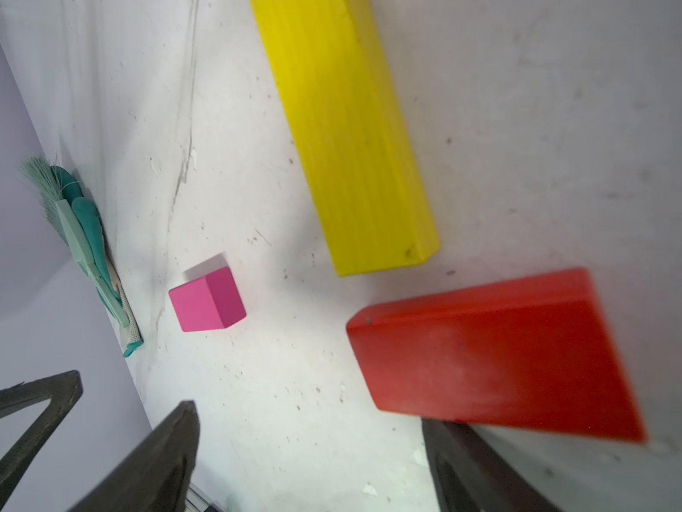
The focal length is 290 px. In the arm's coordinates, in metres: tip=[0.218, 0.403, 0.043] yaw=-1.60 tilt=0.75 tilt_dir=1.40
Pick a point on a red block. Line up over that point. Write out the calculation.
Red block: at (494, 350)
Going straight down, the gripper lands at: (358, 367)
Error right in the picture ≈ 0.042 m
Error up in the picture ≈ 0.039 m
Picture right, in the arm's axes = (cos(yaw), sin(yaw)) = (cos(-1.60), sin(-1.60)) = (-0.029, -1.000)
Picture up, in the arm's axes = (-sin(yaw), cos(yaw)) = (1.000, -0.029)
Move = error right × picture right + error up × picture up = 0.042 × (-0.029, -1.000) + 0.039 × (1.000, -0.029) = (0.038, -0.043) m
Target = tip + move = (0.218, 0.403) + (0.038, -0.043) = (0.256, 0.360) m
Length of the move = √(0.038² + (-0.043)²) = 0.057 m
Lined up before moving (within 0.02 m)? 0.057 ≥ 0.02, so no
